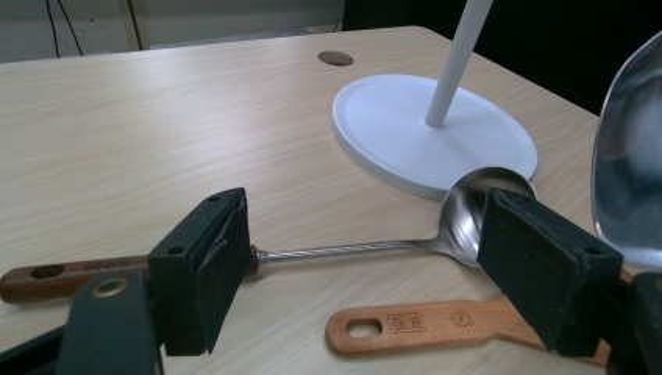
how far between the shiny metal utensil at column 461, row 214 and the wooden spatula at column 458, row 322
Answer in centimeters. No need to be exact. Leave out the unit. 7
